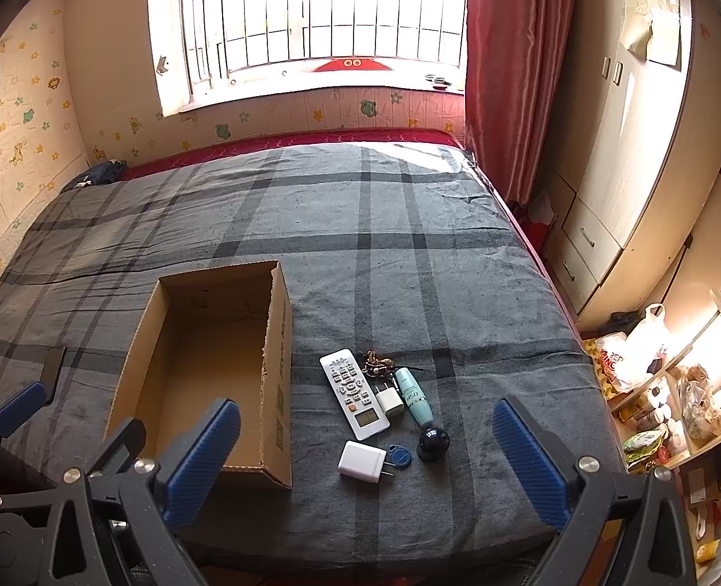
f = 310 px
Q1. quick check: pixel (436,141) or pixel (170,388) closer to cam? Reply in plain English.
A1. Between pixel (170,388) and pixel (436,141), the nearer to the camera turns out to be pixel (170,388).

Q2. Which object has the greater depth, pixel (397,282) or pixel (545,387)? Reply in plain English.
A2. Of pixel (397,282) and pixel (545,387), the camera is farther from pixel (397,282).

Q3. Ranking pixel (155,448) and pixel (542,91) by distance from the camera, which comes out farther? Reply in plain English.
A3. Between pixel (155,448) and pixel (542,91), the greater distance from the camera belongs to pixel (542,91).

